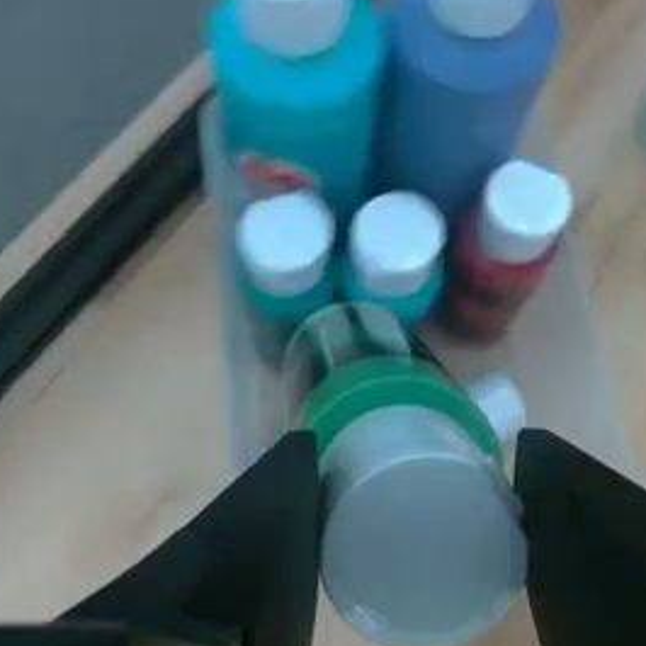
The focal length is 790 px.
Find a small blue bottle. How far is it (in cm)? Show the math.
Location: (392, 270)
Edges: (348, 245), (440, 268)
Size in the image = √((440 - 348)² + (268 - 245)²) = 95 px
Physical size ≈ 2.9 cm
Depth = focal length × physical size / size in the image = 790 × 2.9 / 95 = 24.1 cm
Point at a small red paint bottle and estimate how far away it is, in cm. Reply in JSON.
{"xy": [511, 231], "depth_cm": 24.0}
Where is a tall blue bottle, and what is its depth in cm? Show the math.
Location: (474, 18)
Edges: (389, 23), (540, 88)
Size in the image = √((540 - 389)² + (88 - 23)²) = 164 px
Physical size ≈ 4.6 cm
Depth = focal length × physical size / size in the image = 790 × 4.6 / 164 = 22.2 cm
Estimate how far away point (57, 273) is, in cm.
31.9
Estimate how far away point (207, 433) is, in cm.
31.3
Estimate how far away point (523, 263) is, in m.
0.26
